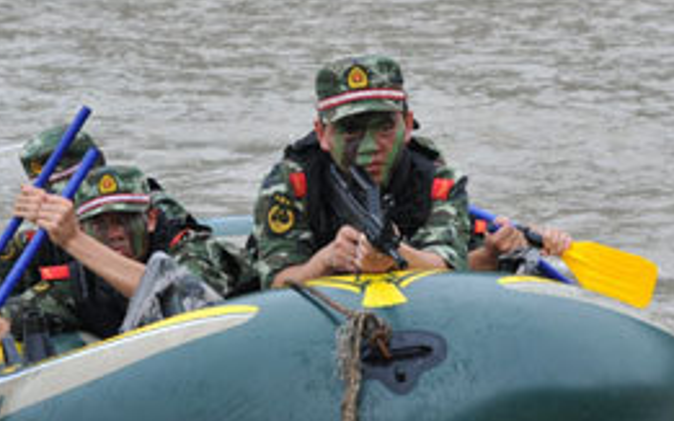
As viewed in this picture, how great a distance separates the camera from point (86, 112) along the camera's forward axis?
585cm

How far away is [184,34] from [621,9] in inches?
210

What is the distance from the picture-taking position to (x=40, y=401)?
16.6ft

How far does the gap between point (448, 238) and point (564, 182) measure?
515 cm

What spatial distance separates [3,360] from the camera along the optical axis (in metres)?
5.96

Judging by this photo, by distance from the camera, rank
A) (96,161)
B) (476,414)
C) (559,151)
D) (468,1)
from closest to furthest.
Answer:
(476,414), (96,161), (559,151), (468,1)

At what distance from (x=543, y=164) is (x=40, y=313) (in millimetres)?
5562

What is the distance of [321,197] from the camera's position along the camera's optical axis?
17.7 feet

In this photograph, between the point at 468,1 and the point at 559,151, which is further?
the point at 468,1

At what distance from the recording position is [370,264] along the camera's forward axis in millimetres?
5085

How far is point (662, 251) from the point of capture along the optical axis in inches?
343

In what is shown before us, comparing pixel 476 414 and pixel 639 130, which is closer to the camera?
pixel 476 414

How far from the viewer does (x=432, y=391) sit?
4380mm

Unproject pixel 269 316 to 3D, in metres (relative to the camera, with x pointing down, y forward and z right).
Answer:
(0.28, 4.64, -0.18)

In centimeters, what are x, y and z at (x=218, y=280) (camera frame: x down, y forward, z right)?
(23, 580, -39)

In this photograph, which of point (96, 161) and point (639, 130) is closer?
point (96, 161)

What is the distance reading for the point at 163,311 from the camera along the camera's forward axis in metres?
5.38

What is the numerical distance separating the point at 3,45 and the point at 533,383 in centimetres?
1404

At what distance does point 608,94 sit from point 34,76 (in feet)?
16.8

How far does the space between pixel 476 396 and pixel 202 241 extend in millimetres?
1762

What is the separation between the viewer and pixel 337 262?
5.06 metres

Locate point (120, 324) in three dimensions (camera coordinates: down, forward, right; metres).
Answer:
(0.38, 5.92, -0.72)

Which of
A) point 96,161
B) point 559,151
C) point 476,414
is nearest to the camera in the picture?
point 476,414
